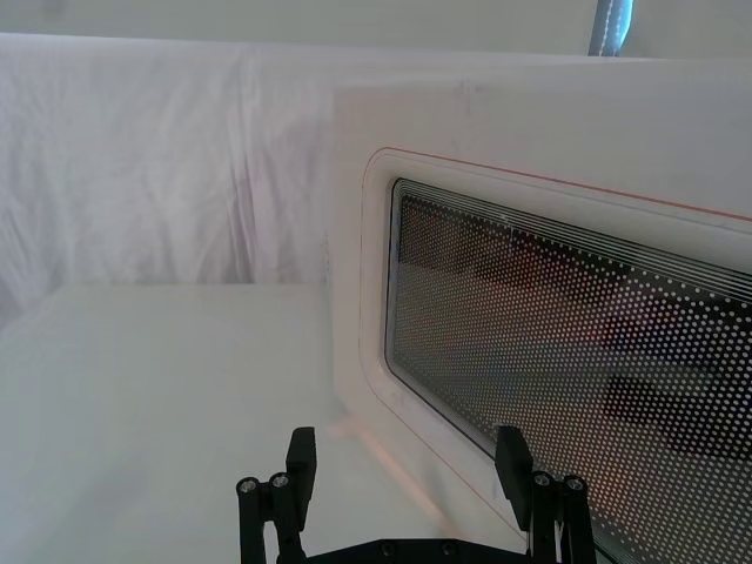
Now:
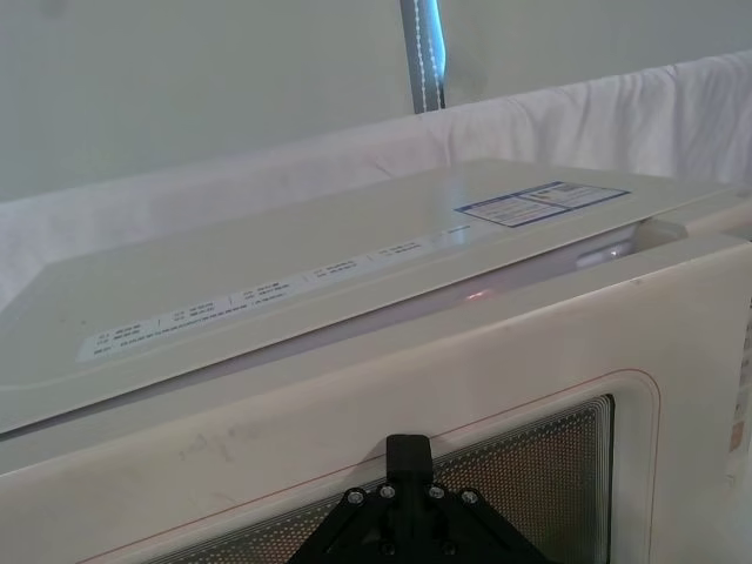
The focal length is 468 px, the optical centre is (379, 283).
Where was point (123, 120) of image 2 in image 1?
[353, 23]
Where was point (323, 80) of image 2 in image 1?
[516, 27]
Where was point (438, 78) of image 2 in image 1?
[616, 47]
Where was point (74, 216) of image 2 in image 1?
[336, 64]
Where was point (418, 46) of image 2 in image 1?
[607, 15]
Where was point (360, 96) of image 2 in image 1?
[542, 48]
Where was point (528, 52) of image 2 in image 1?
[706, 43]
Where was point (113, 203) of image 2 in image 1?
[364, 62]
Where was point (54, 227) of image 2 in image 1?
[321, 68]
